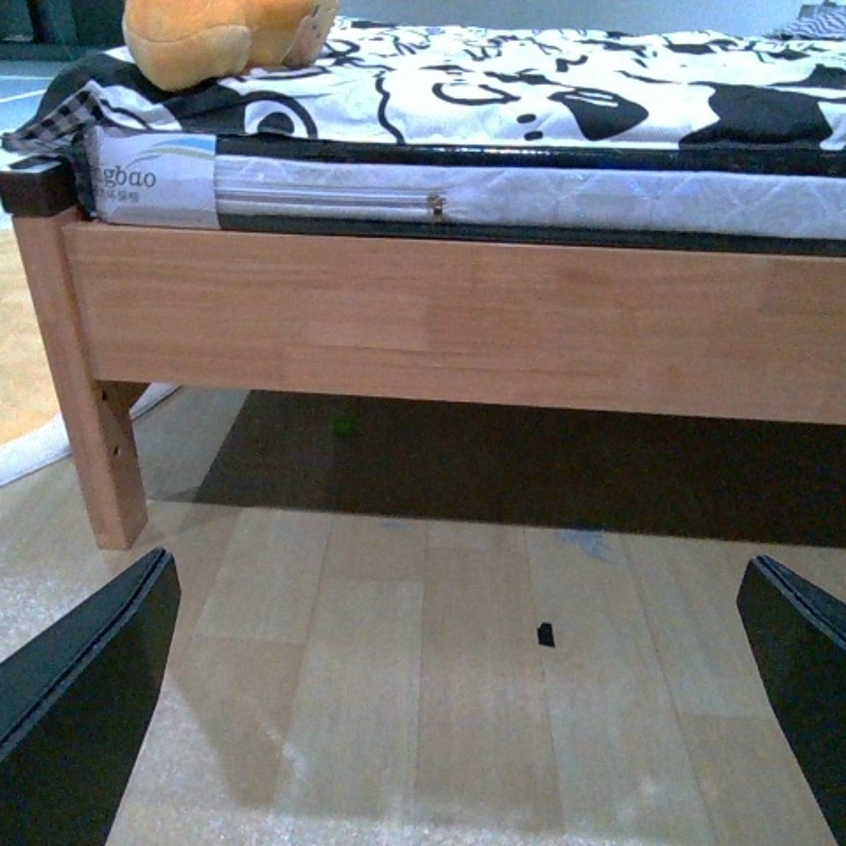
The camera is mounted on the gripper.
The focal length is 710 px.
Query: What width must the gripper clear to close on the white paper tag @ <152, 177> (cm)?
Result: 8.3cm or so.
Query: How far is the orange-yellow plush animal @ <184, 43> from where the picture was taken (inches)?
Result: I'd estimate 24.0in.
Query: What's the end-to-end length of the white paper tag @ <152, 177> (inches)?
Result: Around 4.6in, longest side.
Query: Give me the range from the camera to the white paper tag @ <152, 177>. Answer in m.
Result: 0.641m from the camera.
